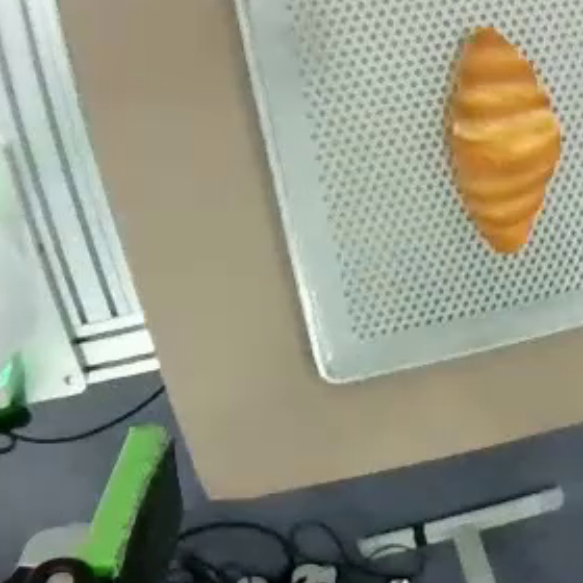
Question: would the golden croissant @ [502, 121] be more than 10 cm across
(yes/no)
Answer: no

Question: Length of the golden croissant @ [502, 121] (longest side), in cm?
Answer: ~14.1 cm

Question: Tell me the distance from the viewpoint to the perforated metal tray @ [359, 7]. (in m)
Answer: ~0.459 m

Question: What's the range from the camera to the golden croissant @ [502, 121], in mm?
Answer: ~451 mm

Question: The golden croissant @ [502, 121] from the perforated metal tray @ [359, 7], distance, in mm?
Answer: ~115 mm

